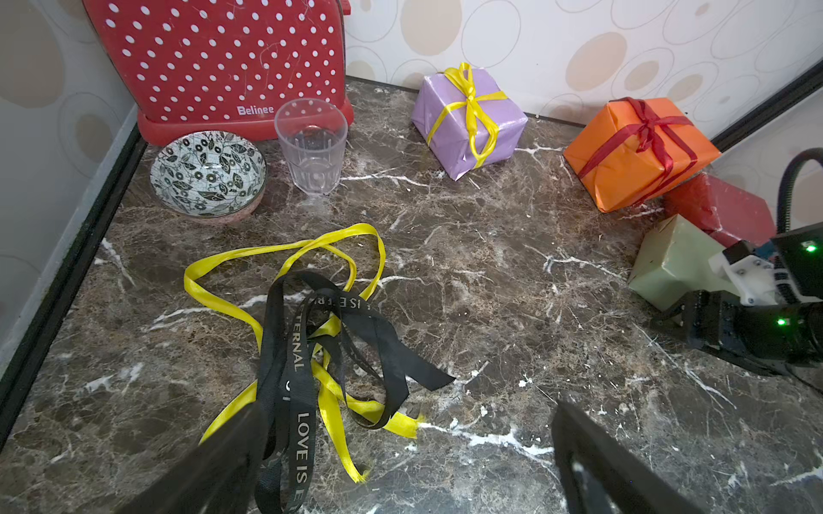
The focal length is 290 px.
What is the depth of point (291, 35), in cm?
32.9
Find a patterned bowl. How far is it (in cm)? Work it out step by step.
Pixel: (209, 166)
Edges: (196, 219), (220, 131)
Apparent span = sqrt((220 - 196)**2 + (219 - 131)**2) = 91 px
True span ~ 10.5 cm
Depth = focal length * true span / apparent span = 290 * 10.5 / 91 = 33.5 cm
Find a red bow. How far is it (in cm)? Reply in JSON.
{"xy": [644, 131], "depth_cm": 45.4}
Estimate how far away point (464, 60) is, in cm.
55.1
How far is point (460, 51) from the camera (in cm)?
53.7
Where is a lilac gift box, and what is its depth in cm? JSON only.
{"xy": [450, 147], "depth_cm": 45.0}
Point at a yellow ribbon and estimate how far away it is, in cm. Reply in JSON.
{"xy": [464, 82], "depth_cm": 44.9}
